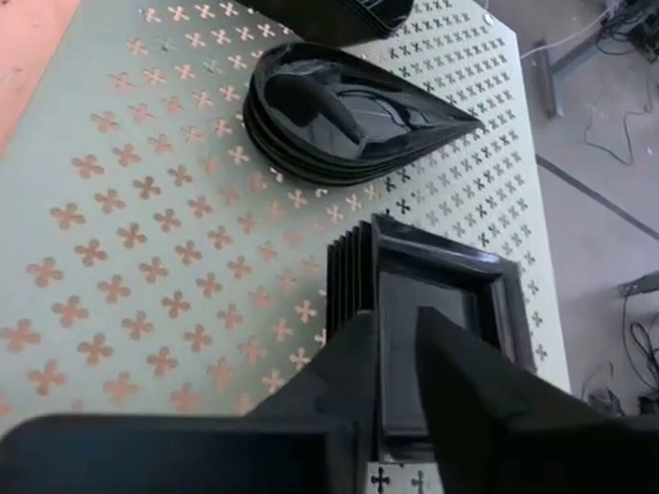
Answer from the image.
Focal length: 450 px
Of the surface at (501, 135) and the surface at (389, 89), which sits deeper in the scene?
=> surface at (501, 135)
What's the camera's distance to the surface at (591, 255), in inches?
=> 90.3
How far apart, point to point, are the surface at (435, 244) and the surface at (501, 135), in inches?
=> 6.0
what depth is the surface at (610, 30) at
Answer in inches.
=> 93.5
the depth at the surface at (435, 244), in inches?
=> 5.2
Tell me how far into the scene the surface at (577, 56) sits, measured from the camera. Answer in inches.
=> 101.9
